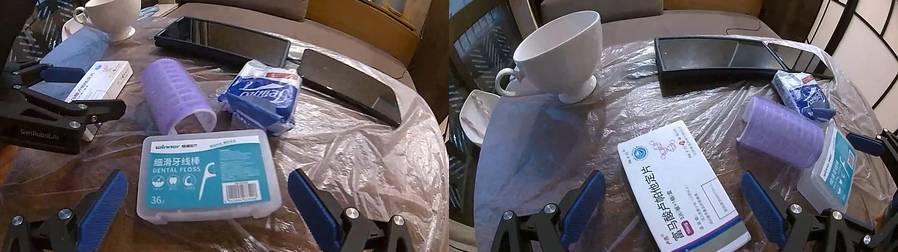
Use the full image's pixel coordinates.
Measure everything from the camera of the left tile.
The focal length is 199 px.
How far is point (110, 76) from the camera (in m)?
0.174
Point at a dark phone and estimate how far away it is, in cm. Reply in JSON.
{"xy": [350, 86], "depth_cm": 17.2}
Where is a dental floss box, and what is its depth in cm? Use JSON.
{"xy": [207, 175], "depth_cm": 10.1}
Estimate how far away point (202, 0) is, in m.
1.283
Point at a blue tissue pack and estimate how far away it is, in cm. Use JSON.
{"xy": [264, 98], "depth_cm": 13.3}
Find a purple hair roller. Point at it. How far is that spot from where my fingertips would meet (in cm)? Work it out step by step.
Where the fingertips would meet: pixel (210, 173), depth ≈ 12.9 cm
Purple hair roller: pixel (175, 95), depth ≈ 13.0 cm
Ahead = object depth − fingertip depth = 13.0 − 12.9 = 0.1 cm
Right of the fingertips ≈ -2.3 cm
Down from the fingertips ≈ -5.2 cm
Distance = √(ahead² + right² + down²) = √(0.1² + (-2.3)² + (-5.2)²) = 5.7 cm
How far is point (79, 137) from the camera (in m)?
0.097
